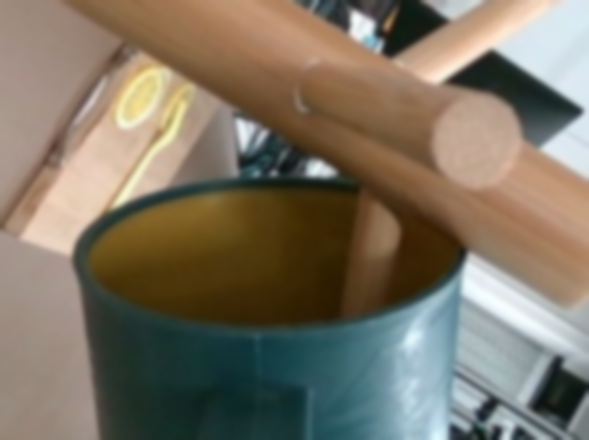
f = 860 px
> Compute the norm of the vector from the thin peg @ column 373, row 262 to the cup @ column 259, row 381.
distance from the thin peg @ column 373, row 262 to the cup @ column 259, row 381 is roughly 47 mm
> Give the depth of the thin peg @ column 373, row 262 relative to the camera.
Along the camera's viewing axis, the thin peg @ column 373, row 262 is 178 mm out.
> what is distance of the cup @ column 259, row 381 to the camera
Along the camera's viewing axis, the cup @ column 259, row 381 is 140 mm out.
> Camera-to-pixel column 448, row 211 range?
The distance between the lens and pixel column 448, row 211 is 162 mm.
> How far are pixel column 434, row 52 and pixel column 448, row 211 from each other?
Measured in 3D, the distance from pixel column 434, row 52 to pixel column 448, row 211 is 37 mm.
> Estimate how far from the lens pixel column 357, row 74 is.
The estimated depth of pixel column 357, row 74 from the camera is 140 mm.
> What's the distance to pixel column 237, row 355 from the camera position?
The range from the camera to pixel column 237, row 355 is 139 mm.
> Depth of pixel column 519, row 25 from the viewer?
From where the picture was taken, pixel column 519, row 25 is about 189 mm away.
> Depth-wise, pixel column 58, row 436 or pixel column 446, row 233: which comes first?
Between pixel column 58, row 436 and pixel column 446, row 233, the one that comes first in depth is pixel column 446, row 233.
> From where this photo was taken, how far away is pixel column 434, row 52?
Seen from the camera, pixel column 434, row 52 lies at a depth of 178 mm.
